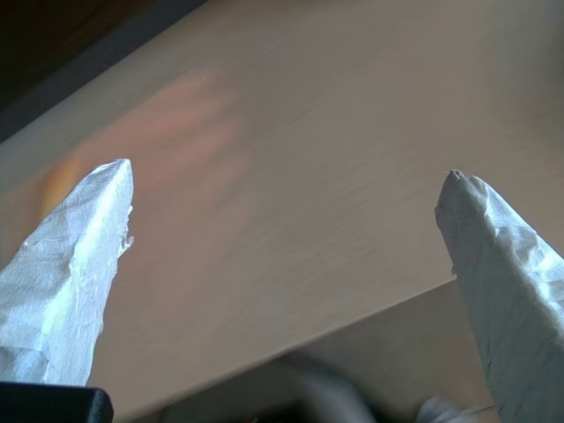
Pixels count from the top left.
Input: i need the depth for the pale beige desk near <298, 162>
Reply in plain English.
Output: Along the camera's viewing axis, the pale beige desk near <298, 162> is 0.326m out.
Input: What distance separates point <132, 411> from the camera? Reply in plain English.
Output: From where the picture was taken, point <132, 411> is about 0.339m away.
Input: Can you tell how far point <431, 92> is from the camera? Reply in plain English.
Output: Seen from the camera, point <431, 92> lies at a depth of 0.309m.
